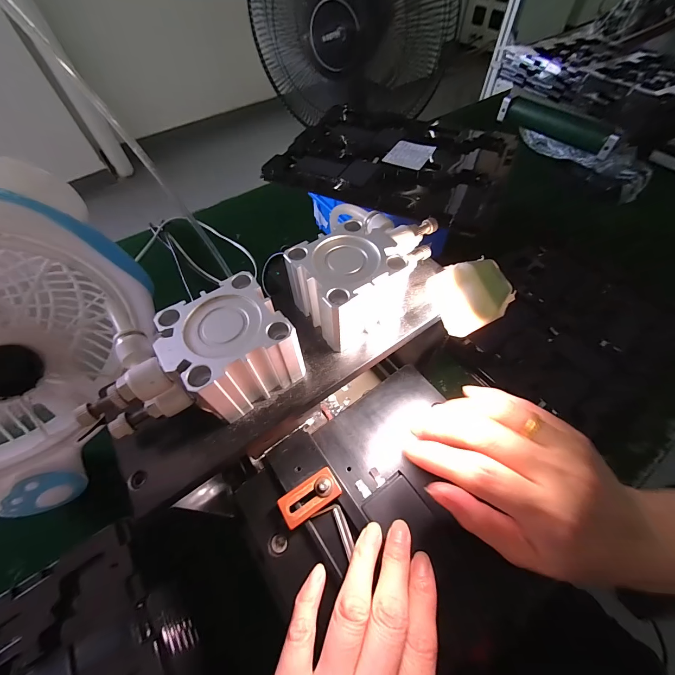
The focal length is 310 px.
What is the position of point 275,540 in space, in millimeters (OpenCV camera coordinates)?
(-41, 134, 202)

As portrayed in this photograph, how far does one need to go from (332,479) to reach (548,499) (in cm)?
12.2

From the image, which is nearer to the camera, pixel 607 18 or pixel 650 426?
pixel 650 426

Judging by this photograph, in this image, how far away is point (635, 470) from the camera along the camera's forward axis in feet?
1.00

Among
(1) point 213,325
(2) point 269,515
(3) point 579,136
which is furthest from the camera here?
(3) point 579,136

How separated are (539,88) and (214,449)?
75.7 centimetres

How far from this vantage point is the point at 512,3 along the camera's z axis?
1.16 meters

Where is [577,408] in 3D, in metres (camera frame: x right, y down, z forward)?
(0.260, 0.077, 0.331)

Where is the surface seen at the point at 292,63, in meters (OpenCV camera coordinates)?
(-0.104, -0.633, 0.706)

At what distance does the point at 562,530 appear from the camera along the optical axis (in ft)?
0.45

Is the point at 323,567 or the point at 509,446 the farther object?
the point at 323,567

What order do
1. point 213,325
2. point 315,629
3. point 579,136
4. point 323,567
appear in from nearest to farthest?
point 213,325
point 315,629
point 323,567
point 579,136

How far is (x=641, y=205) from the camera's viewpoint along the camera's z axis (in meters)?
0.55

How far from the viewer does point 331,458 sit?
22.5 centimetres

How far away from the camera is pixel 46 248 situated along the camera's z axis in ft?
0.74

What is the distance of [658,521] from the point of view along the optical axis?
0.17 m

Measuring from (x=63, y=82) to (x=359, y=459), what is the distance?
8.635ft

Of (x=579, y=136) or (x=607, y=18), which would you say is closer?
(x=579, y=136)

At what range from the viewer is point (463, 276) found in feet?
0.37

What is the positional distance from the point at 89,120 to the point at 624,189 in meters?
2.66

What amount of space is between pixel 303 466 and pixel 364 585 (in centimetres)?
8.0

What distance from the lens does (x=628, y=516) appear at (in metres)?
0.16

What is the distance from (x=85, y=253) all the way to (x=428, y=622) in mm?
344
